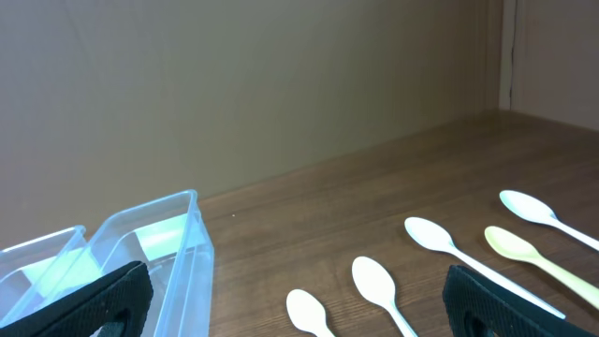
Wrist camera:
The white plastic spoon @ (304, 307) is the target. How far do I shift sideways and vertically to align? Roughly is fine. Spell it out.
right: zero inches, down: seven inches

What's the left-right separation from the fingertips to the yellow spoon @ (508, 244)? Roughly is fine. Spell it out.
right: nine inches

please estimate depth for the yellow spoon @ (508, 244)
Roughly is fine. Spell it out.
twelve inches

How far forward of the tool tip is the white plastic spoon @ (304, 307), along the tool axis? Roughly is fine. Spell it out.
six inches

